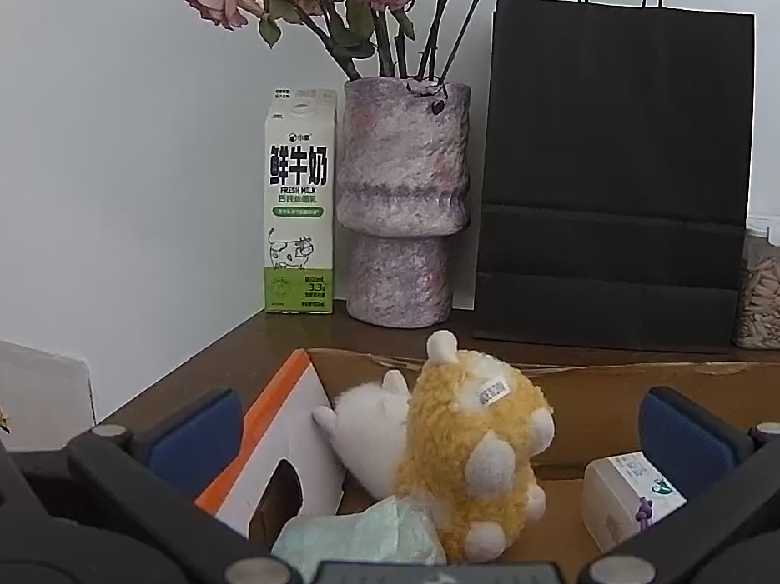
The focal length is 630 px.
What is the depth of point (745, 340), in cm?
57.1
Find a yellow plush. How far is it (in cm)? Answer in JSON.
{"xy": [477, 420], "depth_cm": 22.5}
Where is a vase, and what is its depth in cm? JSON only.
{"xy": [403, 172], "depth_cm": 57.7}
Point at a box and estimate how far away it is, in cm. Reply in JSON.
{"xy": [301, 123], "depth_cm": 61.5}
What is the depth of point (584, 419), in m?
0.340
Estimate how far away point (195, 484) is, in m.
0.111
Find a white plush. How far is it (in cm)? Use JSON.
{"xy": [365, 420], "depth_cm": 29.6}
